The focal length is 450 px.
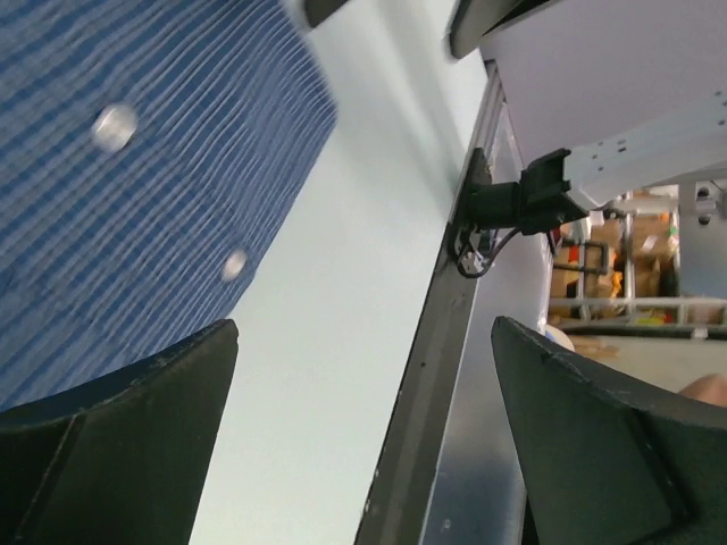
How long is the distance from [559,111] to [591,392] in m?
0.84

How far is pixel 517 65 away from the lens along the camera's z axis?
762mm

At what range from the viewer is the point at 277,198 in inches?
11.27

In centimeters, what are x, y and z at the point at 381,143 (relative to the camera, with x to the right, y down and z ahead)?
(1.5, -11.7, 41.9)

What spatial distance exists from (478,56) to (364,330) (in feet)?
1.69

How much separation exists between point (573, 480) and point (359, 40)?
0.39 meters

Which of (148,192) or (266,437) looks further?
(266,437)

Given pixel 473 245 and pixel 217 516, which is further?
pixel 473 245

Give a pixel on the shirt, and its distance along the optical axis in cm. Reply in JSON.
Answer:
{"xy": [125, 182], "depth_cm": 19.3}

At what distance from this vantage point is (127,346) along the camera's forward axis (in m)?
0.19

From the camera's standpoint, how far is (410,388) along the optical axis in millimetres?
457

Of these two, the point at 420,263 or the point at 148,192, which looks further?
the point at 420,263

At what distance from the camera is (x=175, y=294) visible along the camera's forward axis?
0.699ft

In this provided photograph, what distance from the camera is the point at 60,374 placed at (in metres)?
0.17

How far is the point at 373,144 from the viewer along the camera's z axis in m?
0.41

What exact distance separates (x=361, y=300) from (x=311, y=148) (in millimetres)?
135

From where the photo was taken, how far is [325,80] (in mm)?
345

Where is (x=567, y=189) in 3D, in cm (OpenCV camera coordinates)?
(23.2, -9.0, 50.9)
